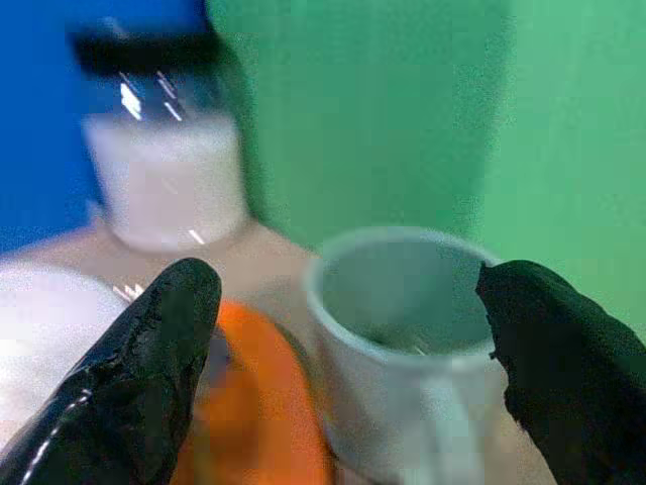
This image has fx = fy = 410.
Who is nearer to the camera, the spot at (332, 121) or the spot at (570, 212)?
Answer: The spot at (570, 212)
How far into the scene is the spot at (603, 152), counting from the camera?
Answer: About 170 millimeters
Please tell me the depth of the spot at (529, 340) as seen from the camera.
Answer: About 82 millimeters
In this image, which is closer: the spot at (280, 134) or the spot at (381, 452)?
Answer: The spot at (381, 452)
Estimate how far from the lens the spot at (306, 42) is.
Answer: About 260 millimeters
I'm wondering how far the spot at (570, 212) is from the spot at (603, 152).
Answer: About 30 millimeters
